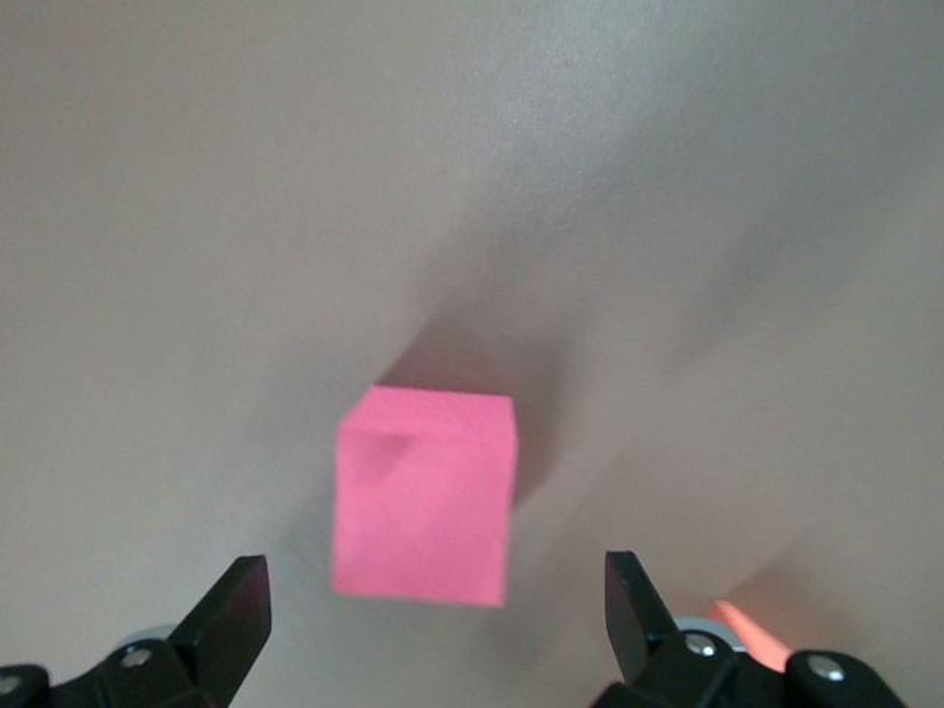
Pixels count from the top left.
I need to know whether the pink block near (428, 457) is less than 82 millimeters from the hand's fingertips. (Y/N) Y
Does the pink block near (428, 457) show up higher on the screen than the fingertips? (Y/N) Y
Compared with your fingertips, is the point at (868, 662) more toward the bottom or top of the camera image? bottom
